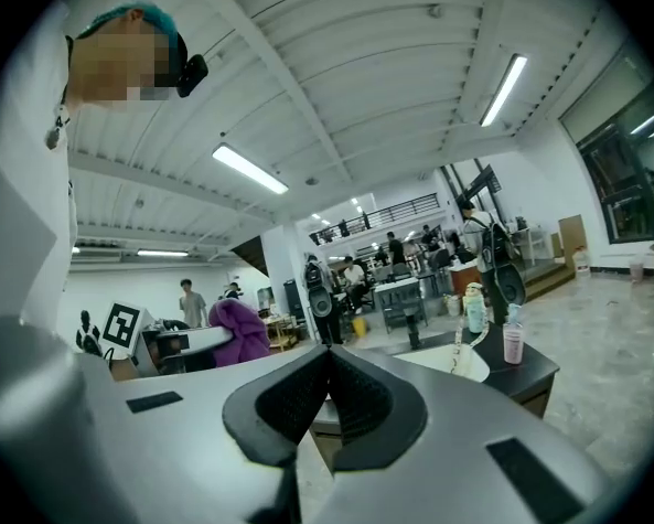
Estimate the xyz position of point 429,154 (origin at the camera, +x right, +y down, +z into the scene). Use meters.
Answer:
(1.992, -2.074, 2.582)

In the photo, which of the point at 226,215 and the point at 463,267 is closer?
the point at 463,267

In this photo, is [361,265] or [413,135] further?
[361,265]

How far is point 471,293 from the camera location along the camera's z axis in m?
0.588

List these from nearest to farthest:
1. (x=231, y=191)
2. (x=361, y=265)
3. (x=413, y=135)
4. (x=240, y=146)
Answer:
(x=240, y=146) < (x=413, y=135) < (x=231, y=191) < (x=361, y=265)

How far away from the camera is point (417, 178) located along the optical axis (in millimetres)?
4395

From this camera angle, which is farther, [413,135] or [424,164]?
[424,164]

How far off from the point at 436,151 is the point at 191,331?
3.989 m

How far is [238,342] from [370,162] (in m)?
3.221

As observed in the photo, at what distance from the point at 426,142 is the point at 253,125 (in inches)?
108.50

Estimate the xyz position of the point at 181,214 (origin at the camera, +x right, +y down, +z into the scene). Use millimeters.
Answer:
(-2674, -870, 2400)

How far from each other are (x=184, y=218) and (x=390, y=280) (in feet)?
14.067

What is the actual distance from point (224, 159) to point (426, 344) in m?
2.235

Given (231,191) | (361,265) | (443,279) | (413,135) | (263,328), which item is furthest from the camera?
(361,265)

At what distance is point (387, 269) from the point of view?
3.500 meters

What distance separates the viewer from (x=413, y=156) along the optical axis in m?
2.635

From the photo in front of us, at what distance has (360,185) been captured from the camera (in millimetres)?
3081

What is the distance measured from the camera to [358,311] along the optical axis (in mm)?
3471

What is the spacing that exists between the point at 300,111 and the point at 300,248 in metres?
2.597

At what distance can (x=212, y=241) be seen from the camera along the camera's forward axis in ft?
12.316

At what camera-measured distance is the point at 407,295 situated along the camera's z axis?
2.860m

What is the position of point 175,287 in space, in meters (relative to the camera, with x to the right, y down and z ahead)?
(-3.999, 0.679, 3.462)

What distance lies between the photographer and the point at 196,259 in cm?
407.3
